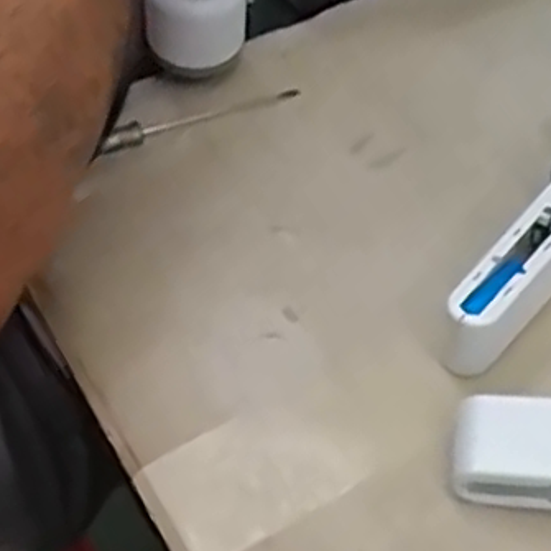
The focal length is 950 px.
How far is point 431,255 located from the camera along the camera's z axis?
0.469m

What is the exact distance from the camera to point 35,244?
38.4 centimetres

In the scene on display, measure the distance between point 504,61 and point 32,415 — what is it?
35.3cm

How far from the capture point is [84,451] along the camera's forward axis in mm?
600

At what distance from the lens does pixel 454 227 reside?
1.572 feet

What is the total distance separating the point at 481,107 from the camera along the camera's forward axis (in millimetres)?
535

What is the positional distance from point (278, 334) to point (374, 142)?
0.462 feet

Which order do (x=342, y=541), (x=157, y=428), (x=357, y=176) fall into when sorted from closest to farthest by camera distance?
(x=342, y=541)
(x=157, y=428)
(x=357, y=176)

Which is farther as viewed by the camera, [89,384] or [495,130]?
[495,130]

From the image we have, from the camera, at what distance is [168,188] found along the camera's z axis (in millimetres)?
487

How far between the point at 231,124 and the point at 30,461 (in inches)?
9.69

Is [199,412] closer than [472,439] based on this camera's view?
No

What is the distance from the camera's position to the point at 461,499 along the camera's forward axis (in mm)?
375

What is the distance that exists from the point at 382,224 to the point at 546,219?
88 mm

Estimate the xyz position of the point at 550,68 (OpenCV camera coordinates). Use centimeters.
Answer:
(15.8, -11.9, 55.0)

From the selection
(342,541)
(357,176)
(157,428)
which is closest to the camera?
(342,541)

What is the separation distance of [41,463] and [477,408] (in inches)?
12.57

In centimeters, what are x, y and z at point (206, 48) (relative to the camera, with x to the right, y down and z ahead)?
(-3.8, -12.5, 51.9)

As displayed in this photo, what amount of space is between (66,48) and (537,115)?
26.8cm

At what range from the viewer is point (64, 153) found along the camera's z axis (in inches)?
15.41

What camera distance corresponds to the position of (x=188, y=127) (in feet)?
1.732

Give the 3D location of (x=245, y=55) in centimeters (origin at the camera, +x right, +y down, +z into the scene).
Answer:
(-1.8, -13.1, 56.4)
